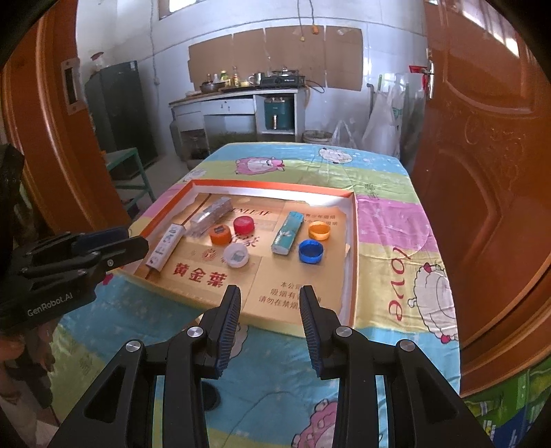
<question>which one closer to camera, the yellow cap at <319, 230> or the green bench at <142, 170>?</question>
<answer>the yellow cap</answer>
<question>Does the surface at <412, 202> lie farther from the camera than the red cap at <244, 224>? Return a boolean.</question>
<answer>true</answer>
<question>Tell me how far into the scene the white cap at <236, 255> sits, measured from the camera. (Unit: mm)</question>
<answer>about 258 mm</answer>
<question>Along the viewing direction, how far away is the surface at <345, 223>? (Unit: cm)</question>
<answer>about 30.1 cm</answer>
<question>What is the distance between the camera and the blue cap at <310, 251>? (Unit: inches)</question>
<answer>about 10.2 in</answer>
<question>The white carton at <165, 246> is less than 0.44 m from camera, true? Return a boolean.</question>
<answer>true</answer>
